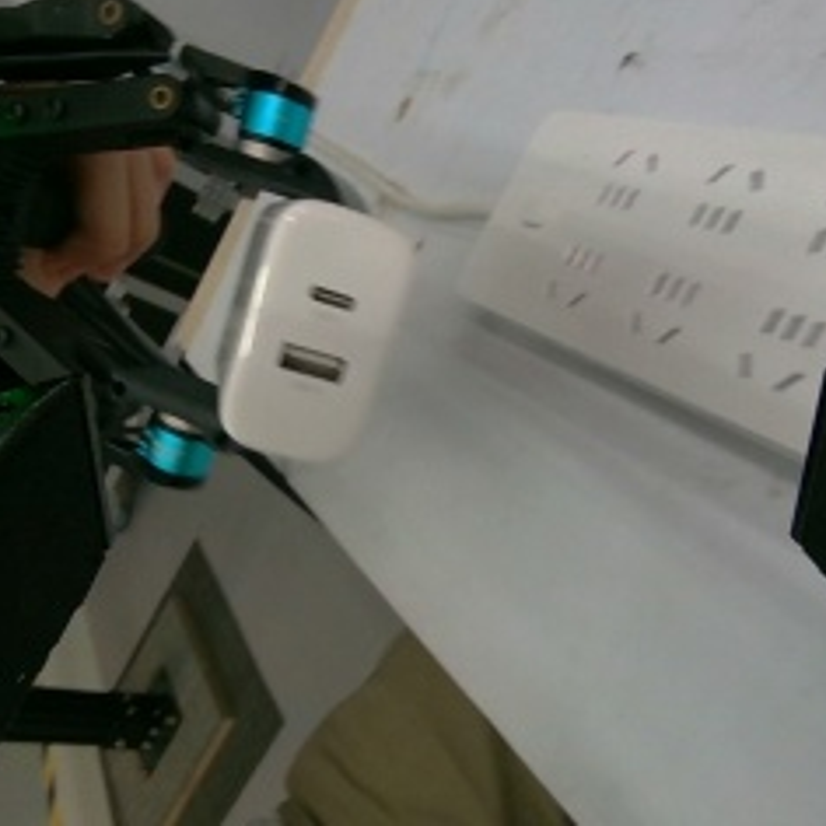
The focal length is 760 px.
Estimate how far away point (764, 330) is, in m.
0.215
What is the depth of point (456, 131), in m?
0.413
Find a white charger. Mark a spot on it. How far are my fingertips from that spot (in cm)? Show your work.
Where the fingertips would meet: at (433, 449), depth: about 11.2 cm
White charger: at (327, 274), depth: about 13.6 cm
Forward = object depth - fingertip depth = 13.6 - 11.2 = 2.4 cm
Right of the fingertips: about -1.7 cm
Down from the fingertips: about -3.0 cm
Straight-line distance = sqrt(forward^2 + right^2 + down^2) = sqrt(2.4^2 + (-1.7)^2 + (-3.0)^2) = 4.2 cm
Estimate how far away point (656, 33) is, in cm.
32.4
